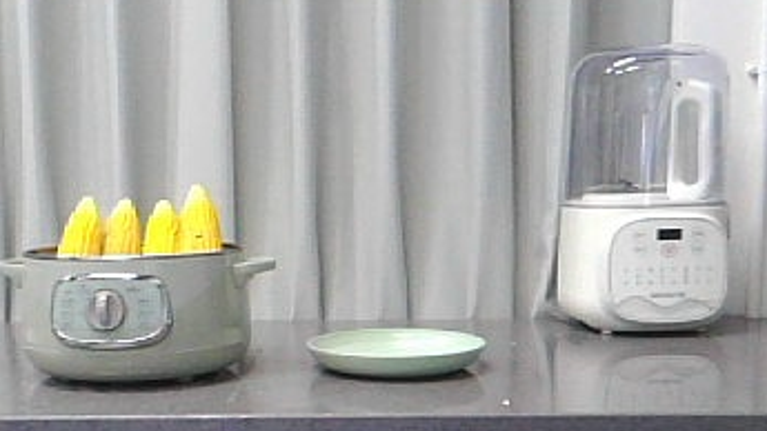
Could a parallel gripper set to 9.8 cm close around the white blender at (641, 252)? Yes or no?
no
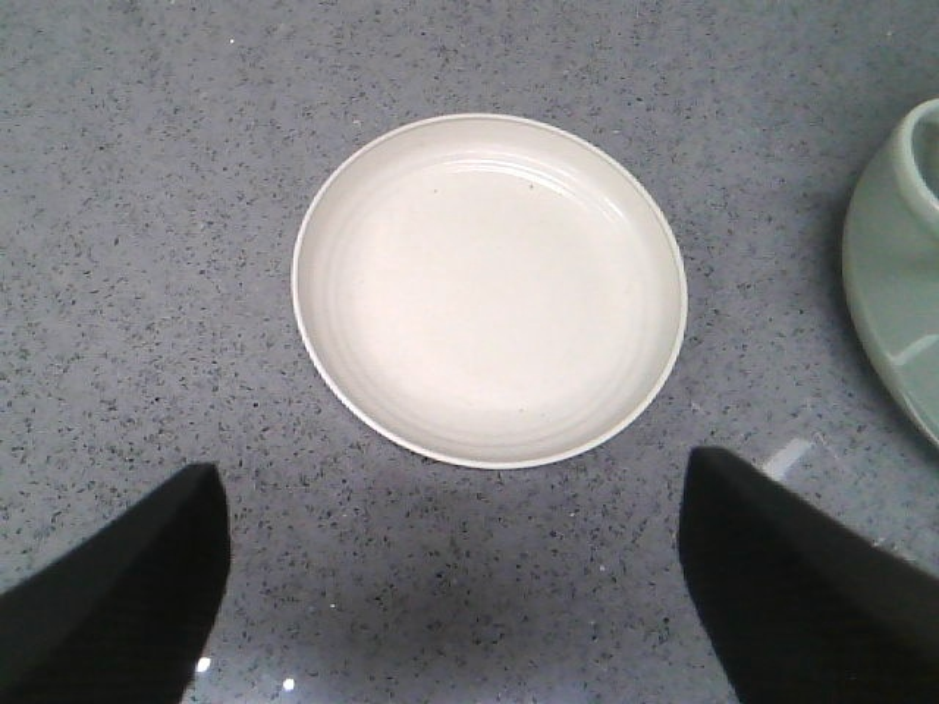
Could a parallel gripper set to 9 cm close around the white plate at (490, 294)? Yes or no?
no
